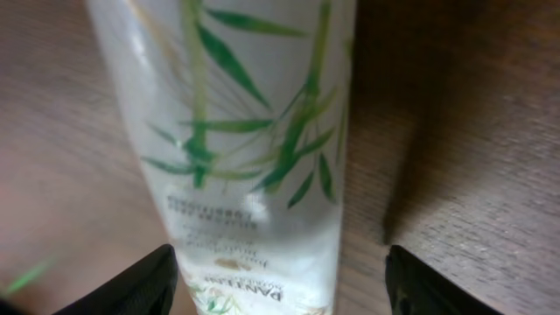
To point right at the tube, I need to shift 0.9 cm left and 6.3 cm up.
The distance between the lens and the tube is 5.8 cm.
